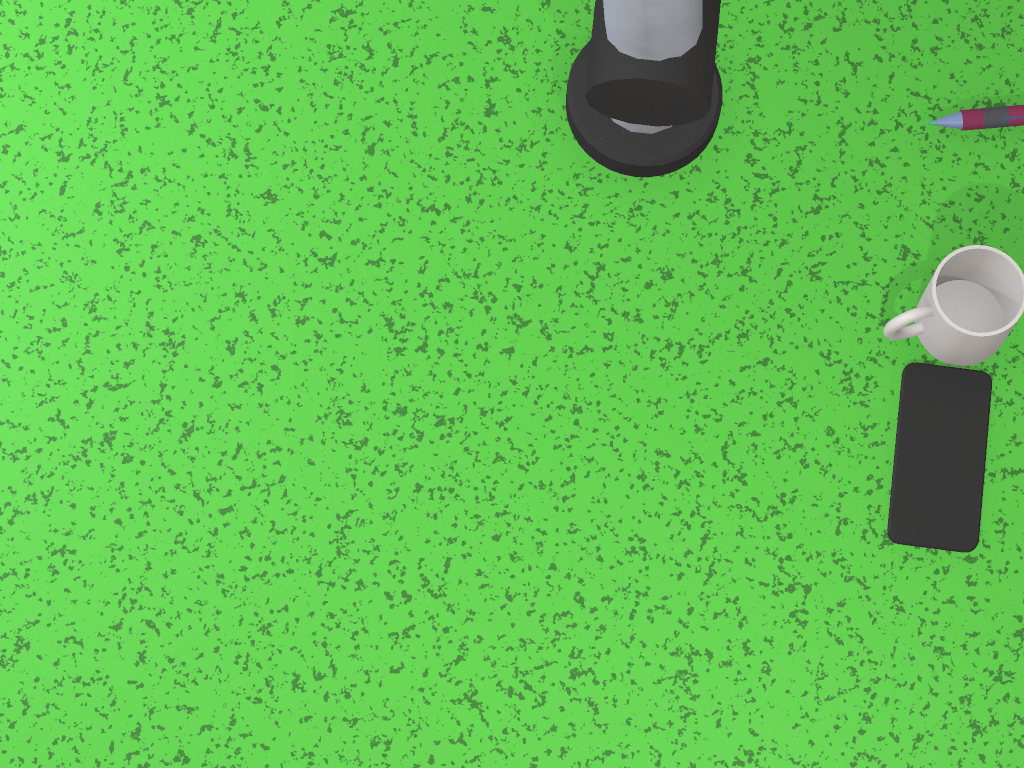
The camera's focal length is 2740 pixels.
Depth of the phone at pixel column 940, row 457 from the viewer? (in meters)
2.22m.
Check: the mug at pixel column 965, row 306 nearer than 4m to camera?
Yes.
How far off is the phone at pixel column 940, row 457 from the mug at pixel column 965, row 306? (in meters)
0.13m.
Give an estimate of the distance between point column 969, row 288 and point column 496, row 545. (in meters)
0.45m.
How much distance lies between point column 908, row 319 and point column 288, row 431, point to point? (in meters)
0.51m.
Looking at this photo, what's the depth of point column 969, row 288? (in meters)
2.27m.
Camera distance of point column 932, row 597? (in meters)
2.20m.
